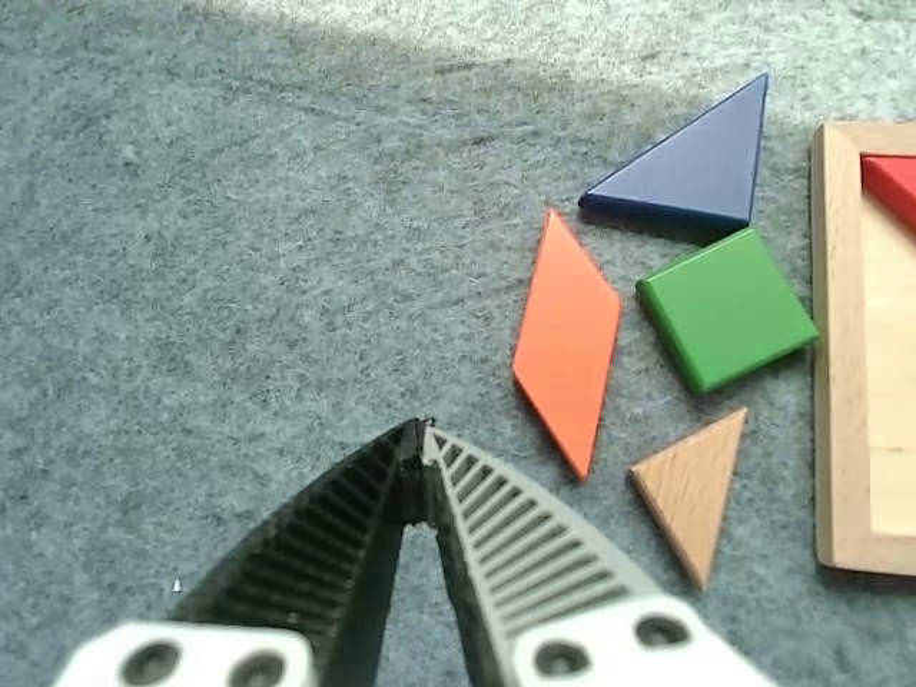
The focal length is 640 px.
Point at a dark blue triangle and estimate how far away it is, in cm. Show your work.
Position in the image: (694, 179)
Opposite edges: (670, 136), (732, 230)
Size in pixels = sqrt((732 - 670)**2 + (230 - 136)**2) = 113 px
Physical size ~ 3.2 cm
Depth = focal length * physical size / size in pixels = 640 * 3.2 / 113 = 18.1 cm
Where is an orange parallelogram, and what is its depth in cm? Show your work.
Position in the image: (564, 349)
Opposite edges: (520, 334), (611, 353)
Size in pixels = sqrt((611 - 520)**2 + (353 - 334)**2) = 93 px
Physical size ~ 2.5 cm
Depth = focal length * physical size / size in pixels = 640 * 2.5 / 93 = 17.2 cm
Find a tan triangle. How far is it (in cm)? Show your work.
Position in the image: (681, 480)
Opposite edges: (632, 478), (726, 499)
Size in pixels = sqrt((726 - 632)**2 + (499 - 478)**2) = 96 px
Physical size ~ 2.3 cm
Depth = focal length * physical size / size in pixels = 640 * 2.3 / 96 = 15.3 cm
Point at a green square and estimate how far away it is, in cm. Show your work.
Position in the image: (723, 307)
Opposite edges: (665, 340), (786, 280)
Size in pixels = sqrt((786 - 665)**2 + (340 - 280)**2) = 135 px
Physical size ~ 3.6 cm
Depth = focal length * physical size / size in pixels = 640 * 3.6 / 135 = 17.1 cm
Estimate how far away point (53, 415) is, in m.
0.192
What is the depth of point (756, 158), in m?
0.182
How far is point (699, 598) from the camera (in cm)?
16.9
